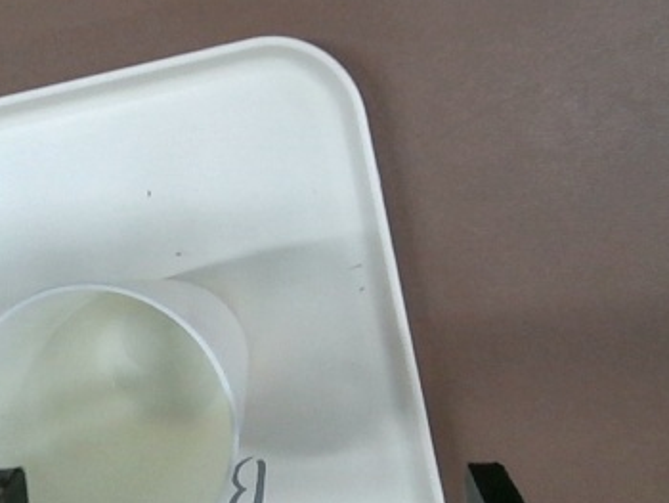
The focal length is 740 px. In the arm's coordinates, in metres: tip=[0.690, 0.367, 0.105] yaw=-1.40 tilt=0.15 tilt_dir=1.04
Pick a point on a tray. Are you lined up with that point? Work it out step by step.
Tray: pixel (383, 245)
Spot straight below the gripper: (296, 366)
Offset right in the image ≈ 0.031 m
Offset up in the image ≈ 0.044 m
Image right, in the arm's axes = (cos(yaw), sin(yaw)) = (cos(-1.40), sin(-1.40)) = (0.170, -0.985)
Image up, in the arm's axes = (-sin(yaw), cos(yaw)) = (0.985, 0.170)
Move = offset right × image right + offset up × image up = 0.031 × (0.170, -0.985) + 0.044 × (0.985, 0.170) = (0.049, -0.023) m
Target = tip + move = (0.690, 0.367) + (0.049, -0.023) = (0.739, 0.344) m
Distance to move = √(0.049² + (-0.023)²) = 0.054 m
Lined up (within 0.02 m)? 0.054 ≥ 0.02, so no
